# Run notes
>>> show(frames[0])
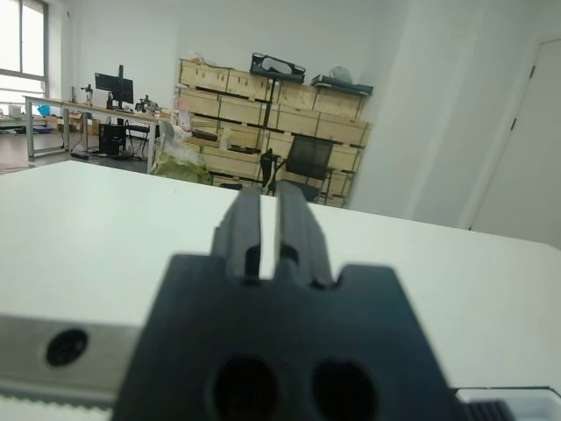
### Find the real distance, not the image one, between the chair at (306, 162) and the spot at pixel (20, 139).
The distance is about 4.35 m.

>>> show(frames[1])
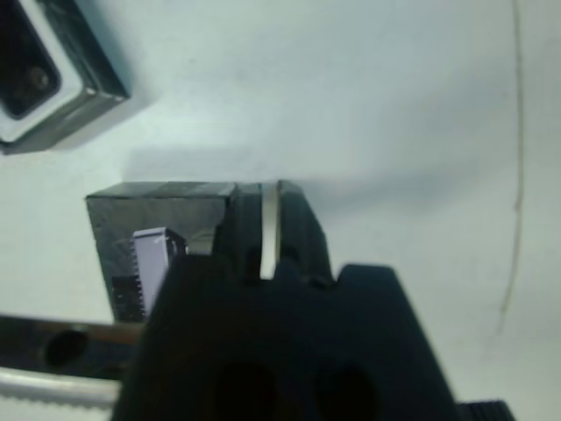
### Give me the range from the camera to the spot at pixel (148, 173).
Around 0.12 m.

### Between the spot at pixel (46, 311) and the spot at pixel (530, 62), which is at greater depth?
Probably the spot at pixel (46, 311).

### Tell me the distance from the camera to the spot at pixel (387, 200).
Roughly 0.12 m.

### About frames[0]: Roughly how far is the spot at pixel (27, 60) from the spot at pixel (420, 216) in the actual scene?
Around 5.92 m, point to point.

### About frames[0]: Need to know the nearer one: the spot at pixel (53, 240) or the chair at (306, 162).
The spot at pixel (53, 240) is closest.

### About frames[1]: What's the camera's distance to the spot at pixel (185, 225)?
Roughly 0.09 m from the viewpoint.

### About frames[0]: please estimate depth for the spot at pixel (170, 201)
About 0.51 m.

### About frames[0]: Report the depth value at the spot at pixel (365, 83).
Approximately 2.76 m.

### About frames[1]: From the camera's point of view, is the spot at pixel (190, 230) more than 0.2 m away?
no

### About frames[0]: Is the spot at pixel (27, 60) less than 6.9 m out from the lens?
yes

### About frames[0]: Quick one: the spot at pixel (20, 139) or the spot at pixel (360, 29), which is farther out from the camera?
I'd go with the spot at pixel (20, 139).

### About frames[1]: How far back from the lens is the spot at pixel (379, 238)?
The camera is 0.12 m from the spot at pixel (379, 238).

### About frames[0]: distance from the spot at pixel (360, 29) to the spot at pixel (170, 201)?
Somewhere around 3.21 m.

